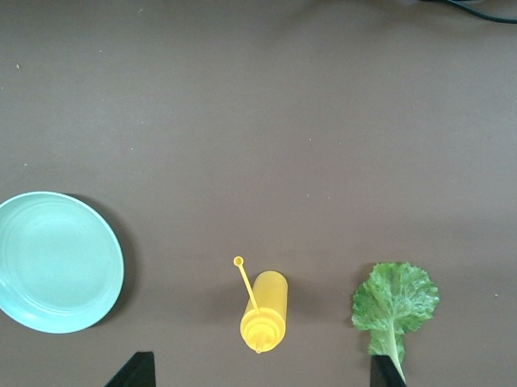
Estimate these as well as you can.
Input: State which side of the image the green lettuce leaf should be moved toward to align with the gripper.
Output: left
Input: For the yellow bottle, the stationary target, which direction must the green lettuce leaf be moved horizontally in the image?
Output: left
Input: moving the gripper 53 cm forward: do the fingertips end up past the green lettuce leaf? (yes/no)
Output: yes
